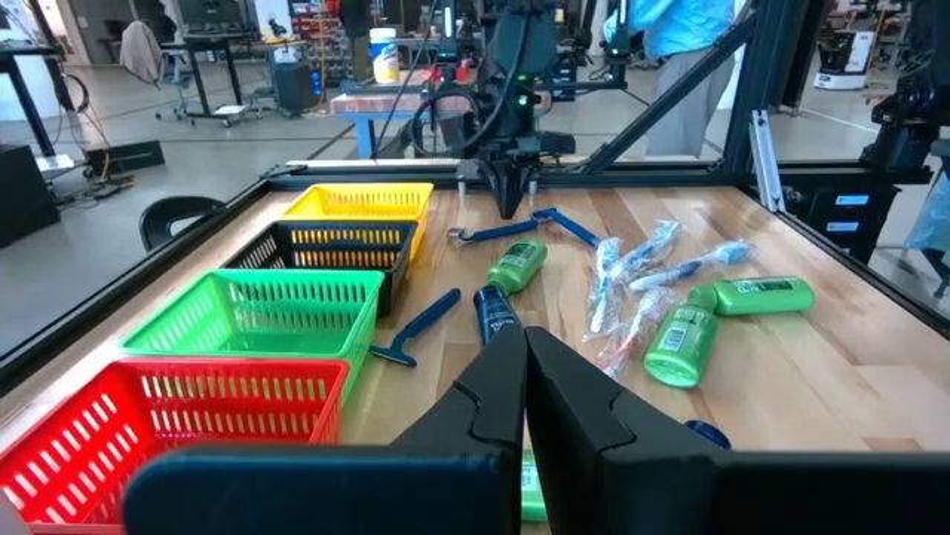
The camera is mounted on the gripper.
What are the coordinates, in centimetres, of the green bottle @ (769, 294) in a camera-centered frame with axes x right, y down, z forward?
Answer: 24.9, 1.9, 40.8
